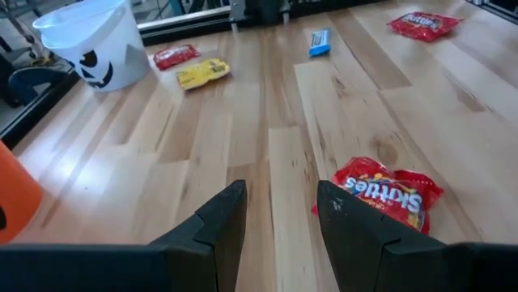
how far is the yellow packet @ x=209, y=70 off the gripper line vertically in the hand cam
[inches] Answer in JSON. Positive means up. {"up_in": 1.2}
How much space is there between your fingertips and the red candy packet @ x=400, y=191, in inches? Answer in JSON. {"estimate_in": 5.1}
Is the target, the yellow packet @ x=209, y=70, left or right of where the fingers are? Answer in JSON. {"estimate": "left"}
